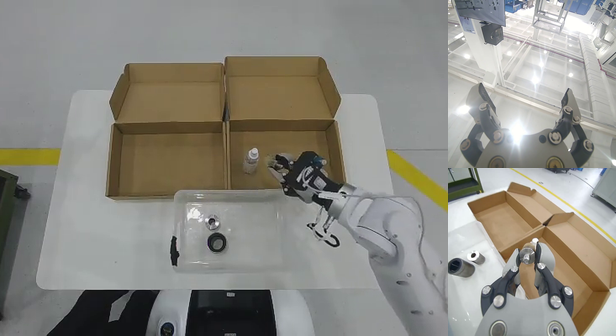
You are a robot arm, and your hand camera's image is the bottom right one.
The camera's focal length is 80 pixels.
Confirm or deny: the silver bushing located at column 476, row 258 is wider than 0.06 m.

nope

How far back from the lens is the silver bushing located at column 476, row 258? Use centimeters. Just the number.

25.1

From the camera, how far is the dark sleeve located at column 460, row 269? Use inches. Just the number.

8.5

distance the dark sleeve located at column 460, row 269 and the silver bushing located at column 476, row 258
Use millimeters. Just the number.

52

